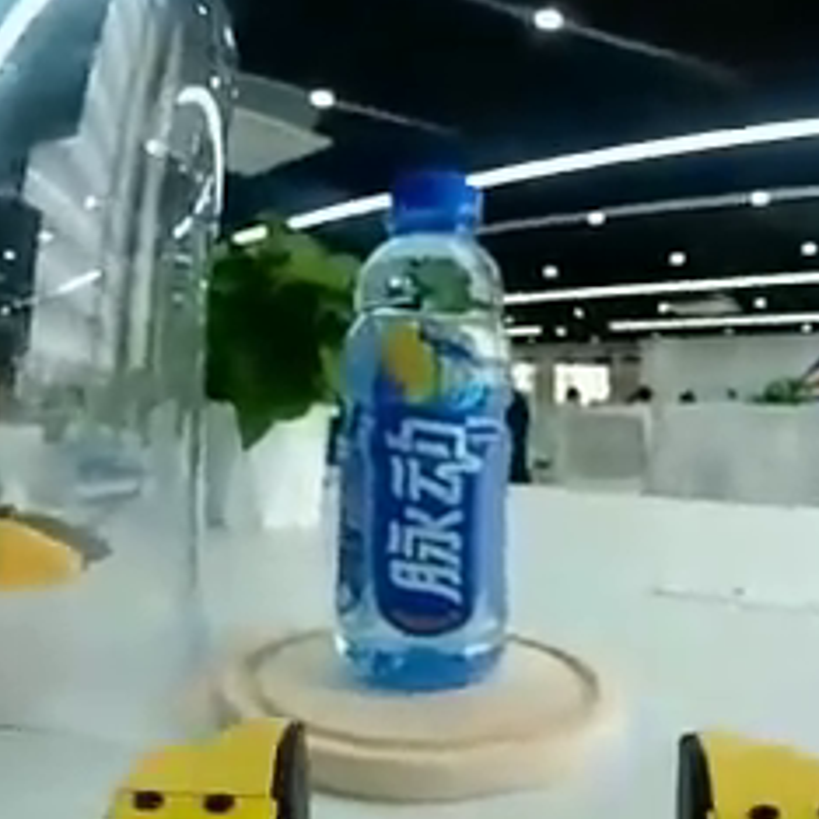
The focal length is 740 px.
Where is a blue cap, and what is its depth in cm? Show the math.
Location: (432, 197)
Opposite edges: (393, 203), (481, 203)
Size in pixels = 481 - 393 = 88 px
Real size ≈ 3.6 cm
Depth = focal length × real size / size in pixels = 740 × 3.6 / 88 = 30.3 cm
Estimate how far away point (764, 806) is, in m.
0.074
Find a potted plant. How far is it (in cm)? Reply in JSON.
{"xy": [281, 292], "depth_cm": 65.7}
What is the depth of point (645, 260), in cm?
504.6
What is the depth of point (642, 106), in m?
3.845
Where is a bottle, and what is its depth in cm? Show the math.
Location: (421, 355)
Opposite edges: (340, 430), (504, 433)
Size in pixels = √((504 - 340)² + (433 - 430)²) = 164 px
Real size ≈ 6.4 cm
Depth = focal length × real size / size in pixels = 740 × 6.4 / 164 = 28.9 cm
